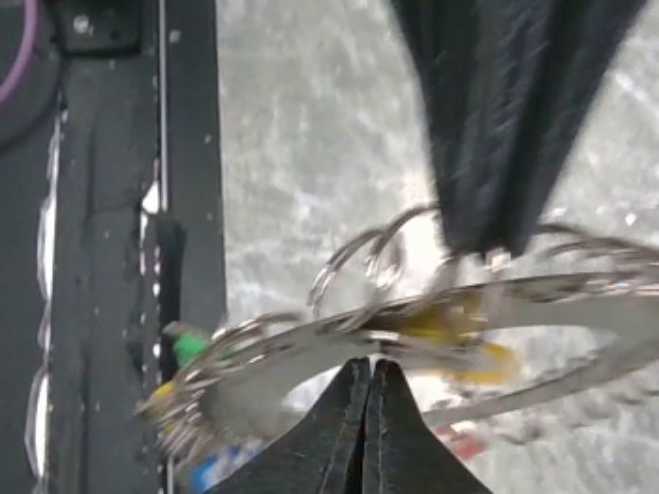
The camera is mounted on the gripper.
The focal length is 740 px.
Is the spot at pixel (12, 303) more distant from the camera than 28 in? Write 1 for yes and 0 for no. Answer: 0
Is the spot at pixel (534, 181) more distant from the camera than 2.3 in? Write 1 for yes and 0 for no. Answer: 1
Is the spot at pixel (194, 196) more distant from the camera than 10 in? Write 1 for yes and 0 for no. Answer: 1
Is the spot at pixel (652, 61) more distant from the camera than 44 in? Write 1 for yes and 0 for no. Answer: 0
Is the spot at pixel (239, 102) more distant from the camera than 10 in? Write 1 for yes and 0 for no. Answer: 1
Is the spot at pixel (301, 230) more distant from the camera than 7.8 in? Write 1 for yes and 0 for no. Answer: 1
